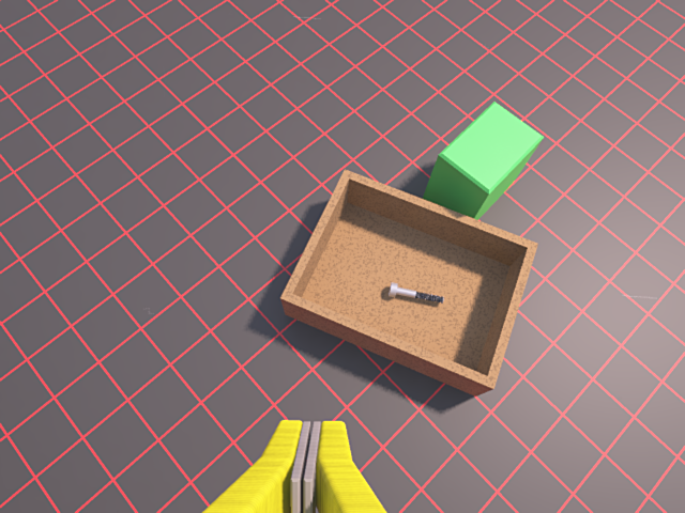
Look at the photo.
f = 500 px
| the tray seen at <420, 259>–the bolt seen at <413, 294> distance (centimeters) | 2.4 |
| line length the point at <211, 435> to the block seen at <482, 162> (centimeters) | 18.8 |
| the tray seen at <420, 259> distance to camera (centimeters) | 27.7 |
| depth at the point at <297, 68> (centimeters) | 32.8 |
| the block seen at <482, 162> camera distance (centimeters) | 24.7 |
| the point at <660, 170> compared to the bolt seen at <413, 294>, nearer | bolt seen at <413, 294> |
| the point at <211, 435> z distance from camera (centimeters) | 24.3 |
